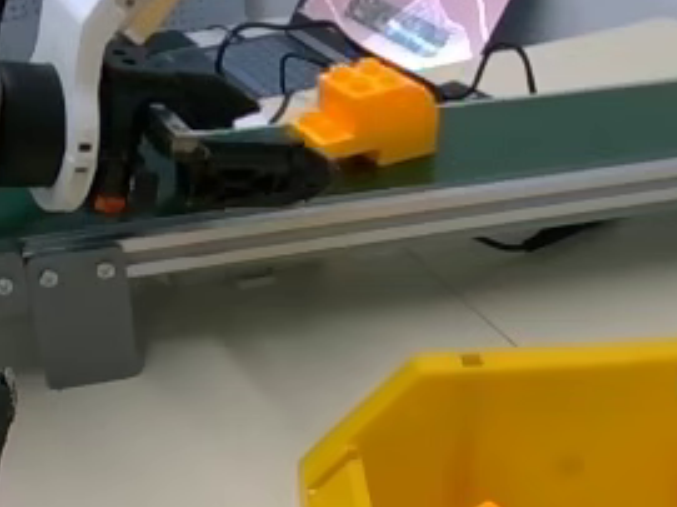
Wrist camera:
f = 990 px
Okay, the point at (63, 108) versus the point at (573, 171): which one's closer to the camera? point at (63, 108)
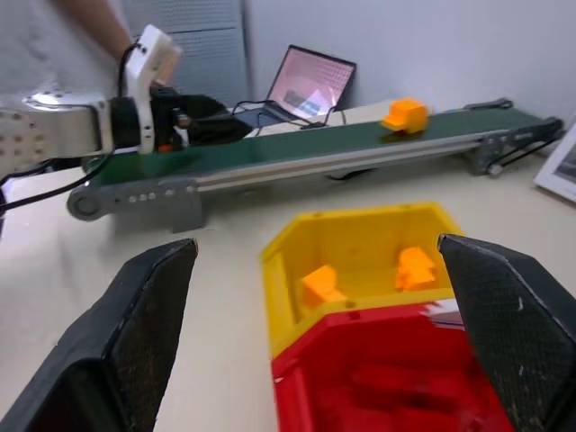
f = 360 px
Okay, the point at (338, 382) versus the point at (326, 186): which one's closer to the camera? point at (338, 382)
